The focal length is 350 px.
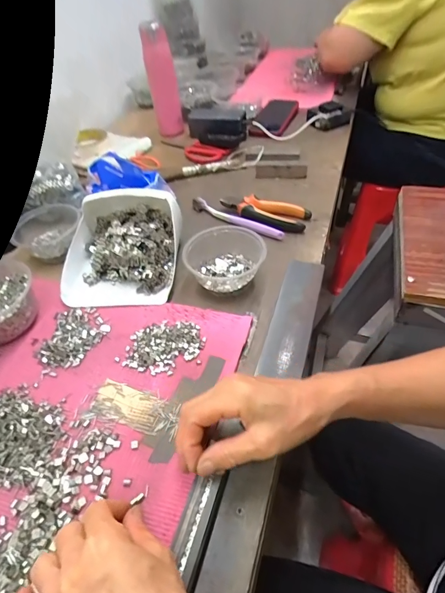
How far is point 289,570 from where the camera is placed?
0.479 m

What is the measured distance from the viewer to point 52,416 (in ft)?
1.181

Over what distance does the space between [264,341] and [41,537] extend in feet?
0.891

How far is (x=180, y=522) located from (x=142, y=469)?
0.063 m

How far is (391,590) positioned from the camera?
1.499ft

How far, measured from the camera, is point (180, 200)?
647 millimetres

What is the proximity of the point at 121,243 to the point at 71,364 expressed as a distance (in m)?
0.175

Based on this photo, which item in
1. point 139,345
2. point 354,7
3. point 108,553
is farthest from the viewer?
point 354,7

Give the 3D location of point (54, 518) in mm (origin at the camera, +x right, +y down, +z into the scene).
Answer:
(-140, 184, 293)

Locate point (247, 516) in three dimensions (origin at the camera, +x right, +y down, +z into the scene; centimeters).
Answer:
(2.1, 18.7, 30.0)

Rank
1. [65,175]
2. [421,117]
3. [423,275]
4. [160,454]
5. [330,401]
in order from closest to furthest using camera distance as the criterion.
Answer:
[330,401] → [160,454] → [423,275] → [65,175] → [421,117]

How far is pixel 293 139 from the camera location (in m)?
0.766

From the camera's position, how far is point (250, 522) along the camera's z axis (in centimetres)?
29.6

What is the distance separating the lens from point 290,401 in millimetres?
280

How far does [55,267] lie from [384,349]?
1.784 ft

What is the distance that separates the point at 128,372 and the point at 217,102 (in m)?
0.710

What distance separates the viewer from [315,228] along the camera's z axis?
56.2cm

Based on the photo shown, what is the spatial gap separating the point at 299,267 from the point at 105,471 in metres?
0.335

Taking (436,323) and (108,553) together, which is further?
(436,323)

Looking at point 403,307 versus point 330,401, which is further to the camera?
point 403,307

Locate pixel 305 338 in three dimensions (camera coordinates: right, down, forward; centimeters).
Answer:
(9.7, 4.8, 41.1)

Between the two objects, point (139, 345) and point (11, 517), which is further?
point (139, 345)

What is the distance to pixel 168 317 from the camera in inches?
17.39
